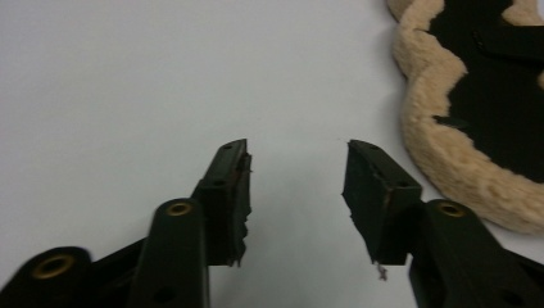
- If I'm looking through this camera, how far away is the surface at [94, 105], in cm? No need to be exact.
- Roughly 19cm.
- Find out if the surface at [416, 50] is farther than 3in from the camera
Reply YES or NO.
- YES.
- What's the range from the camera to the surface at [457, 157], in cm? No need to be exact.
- Roughly 15cm.
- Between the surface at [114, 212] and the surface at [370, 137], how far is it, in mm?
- Roughly 161mm.
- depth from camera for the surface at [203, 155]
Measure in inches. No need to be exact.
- Roughly 7in.
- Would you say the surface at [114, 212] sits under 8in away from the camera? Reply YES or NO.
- YES.
